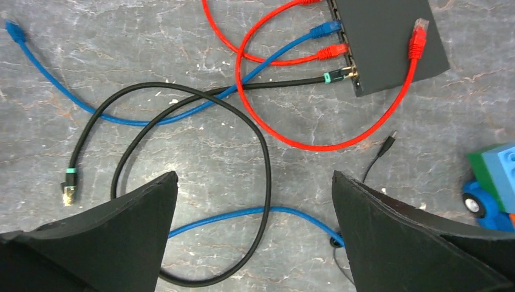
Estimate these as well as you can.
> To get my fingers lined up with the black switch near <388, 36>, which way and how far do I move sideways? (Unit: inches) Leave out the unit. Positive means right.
5.9
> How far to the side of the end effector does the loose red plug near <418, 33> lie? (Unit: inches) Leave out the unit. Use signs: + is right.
6.9
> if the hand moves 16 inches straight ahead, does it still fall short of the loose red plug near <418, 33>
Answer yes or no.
No
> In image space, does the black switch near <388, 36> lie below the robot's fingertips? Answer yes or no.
No
